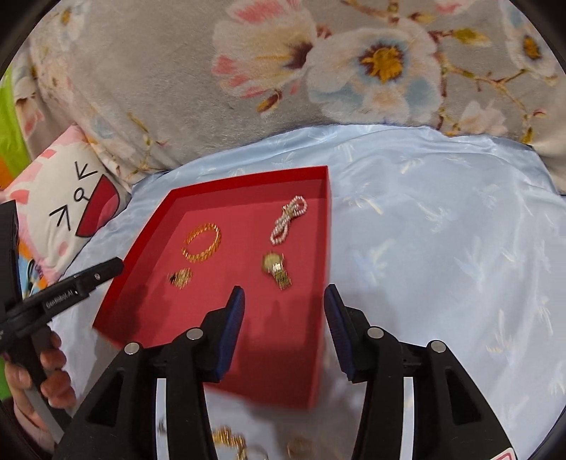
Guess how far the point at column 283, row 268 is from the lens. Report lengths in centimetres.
20.7 cm

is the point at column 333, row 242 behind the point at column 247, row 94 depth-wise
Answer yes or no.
No

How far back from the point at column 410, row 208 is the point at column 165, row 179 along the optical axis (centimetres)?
19.8 cm

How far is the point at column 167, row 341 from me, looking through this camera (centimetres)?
18.9 cm

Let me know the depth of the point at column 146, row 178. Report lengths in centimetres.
47.4 cm

